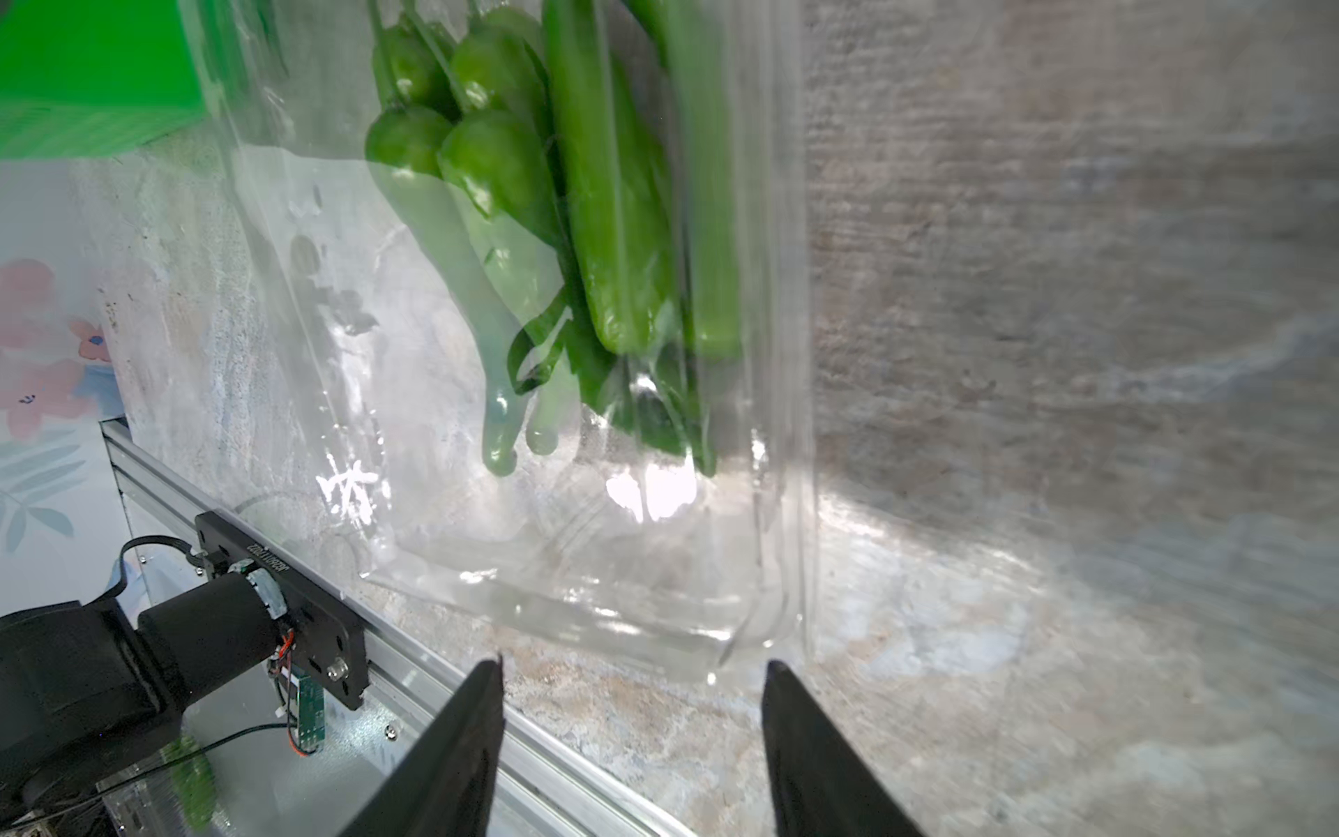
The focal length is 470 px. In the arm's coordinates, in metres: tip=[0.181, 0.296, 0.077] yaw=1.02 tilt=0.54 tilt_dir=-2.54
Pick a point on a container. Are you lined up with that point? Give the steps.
Container: at (490, 480)
Spot straight below the gripper: (745, 537)
Error right in the picture ≈ -0.112 m
Error up in the picture ≈ -0.002 m
Picture right, in the arm's axes = (cos(yaw), sin(yaw)) = (cos(1.02), sin(1.02)) = (0.523, 0.852)
Picture up, in the arm's axes = (-sin(yaw), cos(yaw)) = (-0.852, 0.523)
Move = error right × picture right + error up × picture up = -0.112 × (0.523, 0.852) + (-0.002) × (-0.852, 0.523) = (-0.057, -0.096) m
New position = tip + move = (0.181, 0.296) + (-0.057, -0.096) = (0.124, 0.200) m
Length of the move = √((-0.057)² + (-0.096)²) = 0.112 m
Lined up (within 0.02 m)? 0.112 ≥ 0.02, so no
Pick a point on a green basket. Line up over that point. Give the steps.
Green basket: at (100, 85)
Spot straight below the gripper: (745, 537)
Error right in the picture ≈ -0.224 m
Error up in the picture ≈ 0.139 m
Picture right, in the arm's axes = (cos(yaw), sin(yaw)) = (cos(1.02), sin(1.02)) = (0.523, 0.852)
Picture up, in the arm's axes = (-sin(yaw), cos(yaw)) = (-0.852, 0.523)
Move = error right × picture right + error up × picture up = -0.224 × (0.523, 0.852) + 0.139 × (-0.852, 0.523) = (-0.236, -0.118) m
New position = tip + move = (0.181, 0.296) + (-0.236, -0.118) = (-0.055, 0.178) m
Length of the move = √((-0.236)² + (-0.118)²) = 0.264 m
Lined up already (within 0.02 m)? 0.264 ≥ 0.02, so no
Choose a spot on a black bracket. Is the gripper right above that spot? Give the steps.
Black bracket: at (328, 626)
Spot straight below the gripper: (745, 537)
Error right in the picture ≈ -0.260 m
Error up in the picture ≈ -0.120 m
Picture right, in the arm's axes = (cos(yaw), sin(yaw)) = (cos(1.02), sin(1.02)) = (0.523, 0.852)
Picture up, in the arm's axes = (-sin(yaw), cos(yaw)) = (-0.852, 0.523)
Move = error right × picture right + error up × picture up = -0.260 × (0.523, 0.852) + (-0.120) × (-0.852, 0.523) = (-0.034, -0.284) m
New position = tip + move = (0.181, 0.296) + (-0.034, -0.284) = (0.147, 0.012) m
Length of the move = √((-0.034)² + (-0.284)²) = 0.286 m
Lined up (within 0.02 m)? 0.286 ≥ 0.02, so no
